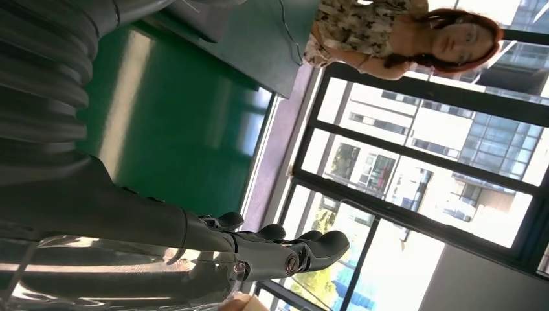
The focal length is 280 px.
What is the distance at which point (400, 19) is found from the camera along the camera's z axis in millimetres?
969

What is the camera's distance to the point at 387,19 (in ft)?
3.217

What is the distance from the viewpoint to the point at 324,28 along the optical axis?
1.051 meters

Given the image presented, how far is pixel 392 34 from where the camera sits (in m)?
0.987

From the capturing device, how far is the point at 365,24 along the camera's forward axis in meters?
1.006

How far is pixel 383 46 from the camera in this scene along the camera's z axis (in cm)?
100.9

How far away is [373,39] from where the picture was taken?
1012 millimetres

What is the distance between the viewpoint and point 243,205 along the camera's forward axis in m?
0.793
